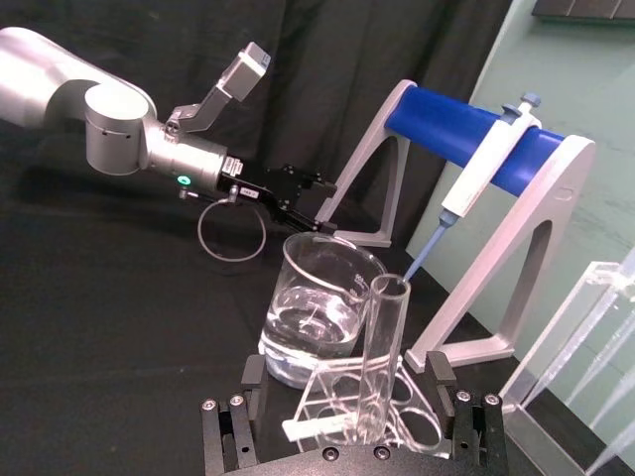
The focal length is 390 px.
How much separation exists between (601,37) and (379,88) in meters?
0.426

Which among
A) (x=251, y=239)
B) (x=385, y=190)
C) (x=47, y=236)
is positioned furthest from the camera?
(x=385, y=190)

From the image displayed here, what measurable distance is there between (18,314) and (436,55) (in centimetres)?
91.4

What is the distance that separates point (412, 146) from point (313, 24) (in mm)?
368

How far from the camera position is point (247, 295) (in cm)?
45.9

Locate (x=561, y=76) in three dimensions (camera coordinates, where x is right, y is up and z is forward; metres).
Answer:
(0.488, 0.324, 0.773)

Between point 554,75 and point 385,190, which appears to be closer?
point 554,75

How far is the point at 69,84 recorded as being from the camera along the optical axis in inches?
16.11

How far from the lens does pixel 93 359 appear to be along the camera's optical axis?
1.060 feet

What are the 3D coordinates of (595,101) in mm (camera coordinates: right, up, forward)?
(516, 254, 716)

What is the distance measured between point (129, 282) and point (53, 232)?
0.124 metres

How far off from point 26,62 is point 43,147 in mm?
303

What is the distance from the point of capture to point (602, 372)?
690 mm

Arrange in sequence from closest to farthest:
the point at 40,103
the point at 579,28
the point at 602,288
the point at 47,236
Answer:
the point at 602,288 < the point at 40,103 < the point at 47,236 < the point at 579,28

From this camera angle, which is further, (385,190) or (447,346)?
(385,190)

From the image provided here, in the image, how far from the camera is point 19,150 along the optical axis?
60.4 cm

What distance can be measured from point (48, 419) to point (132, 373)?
6.4 centimetres

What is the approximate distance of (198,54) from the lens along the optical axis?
2.515 feet

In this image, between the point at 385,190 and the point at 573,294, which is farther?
the point at 385,190

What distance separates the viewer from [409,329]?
50.7 centimetres

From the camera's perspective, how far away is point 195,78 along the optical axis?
0.789 metres

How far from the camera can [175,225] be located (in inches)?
21.55

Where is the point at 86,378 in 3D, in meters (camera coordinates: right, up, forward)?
(-0.182, -0.110, 0.306)
